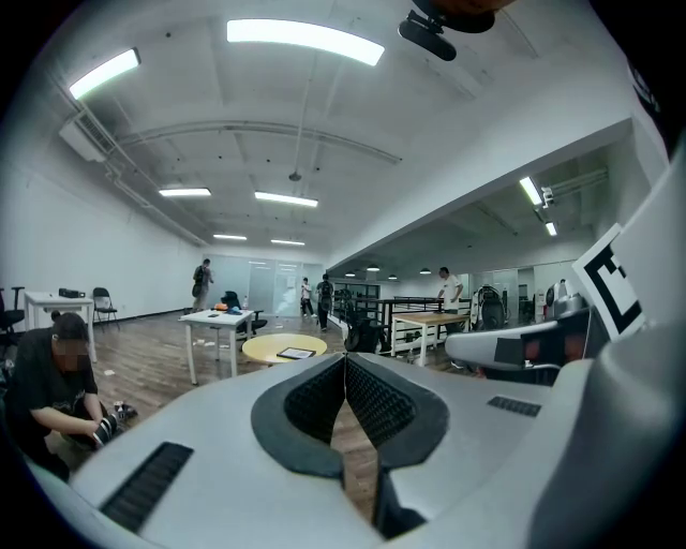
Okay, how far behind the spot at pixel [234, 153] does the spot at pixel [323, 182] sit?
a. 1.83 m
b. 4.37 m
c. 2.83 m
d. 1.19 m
d
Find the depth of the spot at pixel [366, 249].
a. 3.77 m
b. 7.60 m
a
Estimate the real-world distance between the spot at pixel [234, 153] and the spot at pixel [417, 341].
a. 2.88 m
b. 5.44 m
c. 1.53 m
b
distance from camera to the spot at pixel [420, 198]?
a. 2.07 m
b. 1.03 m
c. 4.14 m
a
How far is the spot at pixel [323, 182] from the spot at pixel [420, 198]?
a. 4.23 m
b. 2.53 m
b
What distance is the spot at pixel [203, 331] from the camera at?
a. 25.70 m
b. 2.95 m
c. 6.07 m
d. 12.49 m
b
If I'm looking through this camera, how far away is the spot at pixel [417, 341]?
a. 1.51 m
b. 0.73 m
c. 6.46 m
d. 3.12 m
d
